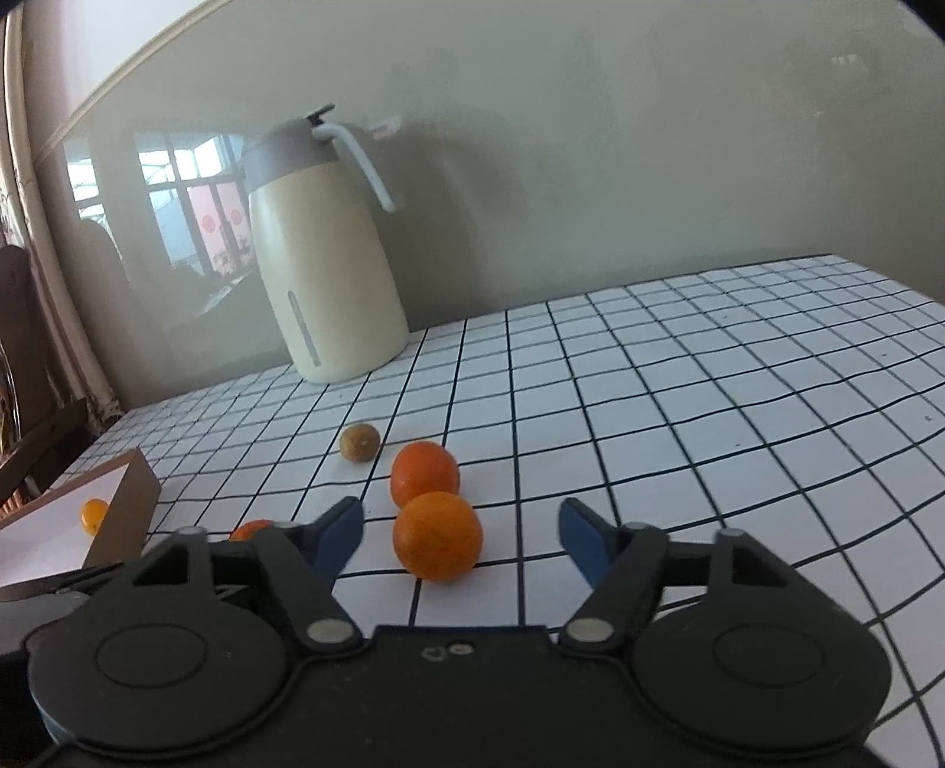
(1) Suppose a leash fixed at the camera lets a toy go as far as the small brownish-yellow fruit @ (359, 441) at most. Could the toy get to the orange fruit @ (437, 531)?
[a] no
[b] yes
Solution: [b] yes
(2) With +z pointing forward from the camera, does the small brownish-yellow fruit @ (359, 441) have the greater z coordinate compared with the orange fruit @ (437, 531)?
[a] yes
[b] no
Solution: [a] yes
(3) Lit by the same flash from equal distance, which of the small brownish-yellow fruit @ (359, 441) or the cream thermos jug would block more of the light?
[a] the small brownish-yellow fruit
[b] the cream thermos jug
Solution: [b] the cream thermos jug
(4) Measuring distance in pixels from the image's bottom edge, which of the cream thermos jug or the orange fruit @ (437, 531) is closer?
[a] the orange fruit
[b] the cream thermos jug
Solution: [a] the orange fruit
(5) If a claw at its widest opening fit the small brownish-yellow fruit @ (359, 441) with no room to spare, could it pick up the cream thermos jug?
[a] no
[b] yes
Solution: [a] no
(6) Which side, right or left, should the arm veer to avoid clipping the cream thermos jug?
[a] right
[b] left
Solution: [a] right
